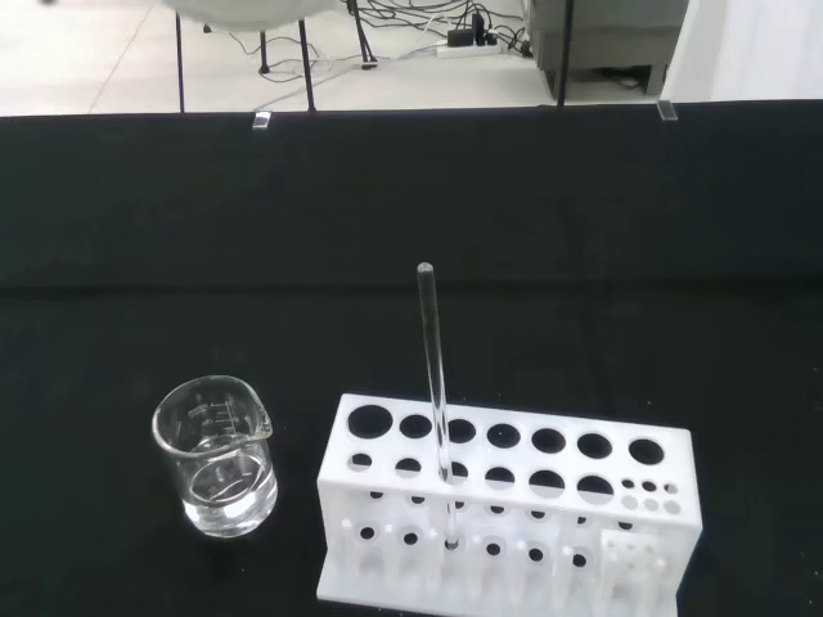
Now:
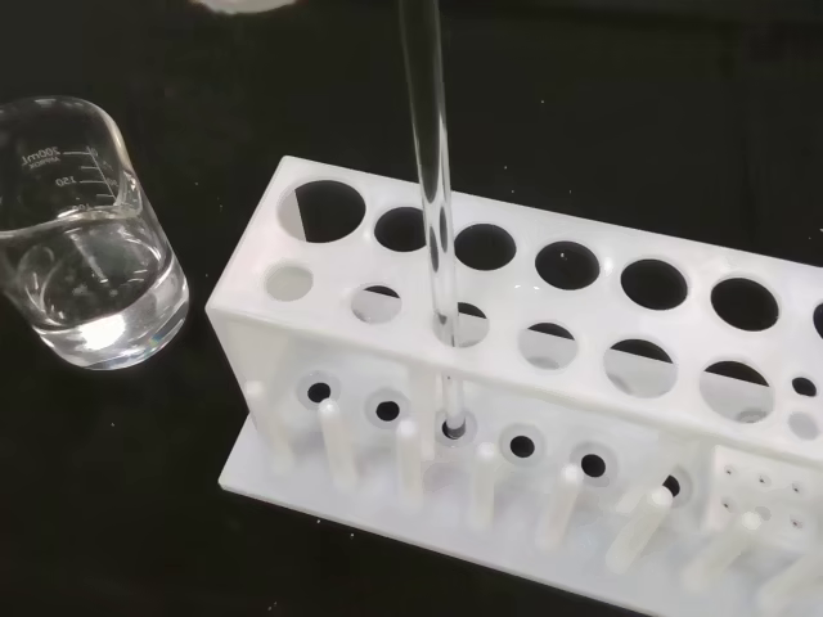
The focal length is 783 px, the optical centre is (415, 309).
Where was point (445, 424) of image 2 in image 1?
[446, 542]
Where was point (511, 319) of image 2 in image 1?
[479, 467]
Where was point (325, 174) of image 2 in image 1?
[368, 401]
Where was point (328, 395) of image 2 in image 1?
[373, 534]
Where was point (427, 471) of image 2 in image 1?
[440, 570]
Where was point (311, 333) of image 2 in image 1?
[376, 486]
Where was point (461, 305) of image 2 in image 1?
[452, 463]
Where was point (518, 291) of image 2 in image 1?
[480, 452]
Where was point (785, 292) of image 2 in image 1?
[613, 437]
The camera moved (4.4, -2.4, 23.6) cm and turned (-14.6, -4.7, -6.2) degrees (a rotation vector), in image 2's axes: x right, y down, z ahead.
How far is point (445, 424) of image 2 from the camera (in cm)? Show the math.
Same point in image 1: (446, 542)
Lens distortion: small
With the camera's turn undone = (446, 542) rotated by (14.6, 4.7, 6.2) degrees = (494, 342)
Disparity in y = 342 − 424 = -82 px
Pixels from centre = 342 − 309 = 33 px
Depth = (focal length × move down − pixels from centre × move ahead) / disparity = (783 × (-2.4) − 33 × 23.6) / (-82) = (-1879.2 − 778.8) / (-82) = -2658 / (-82) = 32.4 cm
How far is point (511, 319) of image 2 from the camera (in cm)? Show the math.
Same point in image 1: (479, 467)
Lens distortion: small
With the camera's turn undone = (479, 467) rotated by (14.6, 4.7, 6.2) degrees = (536, 276)
Disparity in y = 276 − 319 = -43 px
Pixels from centre = 276 − 309 = -33 px
Depth = (focal length × move down − pixels from centre × move ahead) / disparity = (783 × (-2.4) − (-33) × 23.6) / (-43) = (-1879.2 − (-778.8)) / (-43) = -1100.4 / (-43) = 25.6 cm
